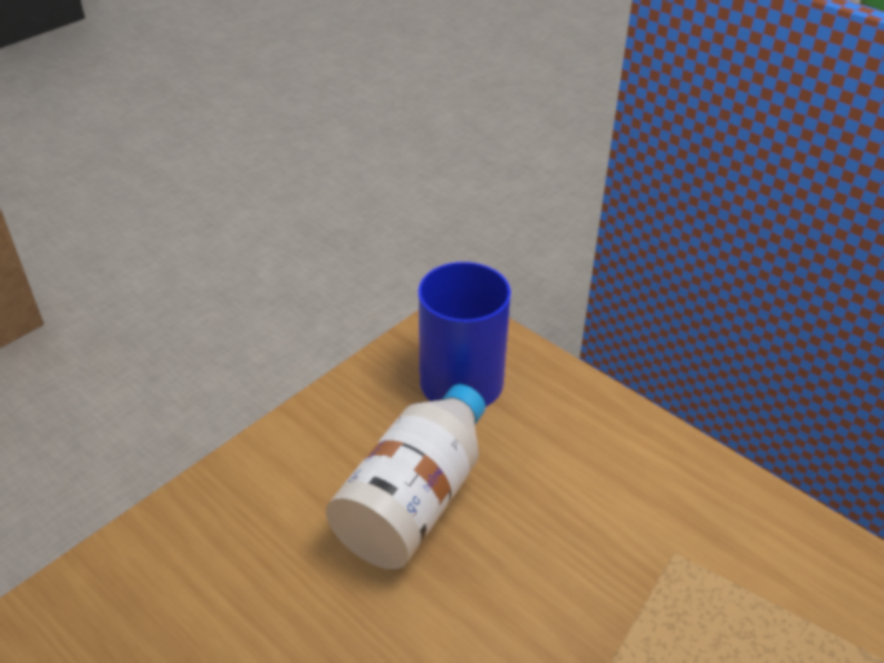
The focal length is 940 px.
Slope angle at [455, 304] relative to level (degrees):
90 deg
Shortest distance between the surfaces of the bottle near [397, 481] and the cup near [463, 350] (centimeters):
1.1 cm
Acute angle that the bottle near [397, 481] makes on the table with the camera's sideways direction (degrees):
60 deg
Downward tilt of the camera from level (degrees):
43 deg
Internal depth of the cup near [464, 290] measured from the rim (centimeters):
9.1 cm
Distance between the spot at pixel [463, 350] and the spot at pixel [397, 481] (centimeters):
12.3 cm
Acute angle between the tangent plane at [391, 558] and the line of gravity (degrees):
0 deg
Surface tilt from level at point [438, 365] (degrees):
90 deg
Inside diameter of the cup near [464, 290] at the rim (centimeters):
6.3 cm
